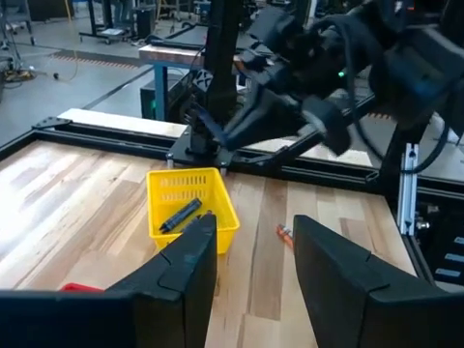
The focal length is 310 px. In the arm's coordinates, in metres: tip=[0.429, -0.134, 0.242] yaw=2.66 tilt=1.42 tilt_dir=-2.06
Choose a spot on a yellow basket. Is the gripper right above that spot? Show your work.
Yellow basket: pixel (175, 187)
Where the gripper would land: below the picture
Offset right in the picture ~ -0.085 m
Offset up in the picture ~ 0.355 m
Picture right, in the arm's axes = (cos(yaw), sin(yaw)) = (cos(2.66), sin(2.66)) = (-0.886, 0.463)
Picture up, in the arm's axes = (-sin(yaw), cos(yaw)) = (-0.463, -0.886)
Move = offset right * picture right + offset up * picture up = -0.085 * (-0.886, 0.463) + 0.355 * (-0.463, -0.886) = (-0.089, -0.354) m
Goal = tip + move = (0.429, -0.134) + (-0.089, -0.354) = (0.340, -0.488) m
Length of the move = sqrt((-0.089)**2 + (-0.354)**2) = 0.365 m
Lined up (within 0.02 m)? 0.365 >= 0.02, so no
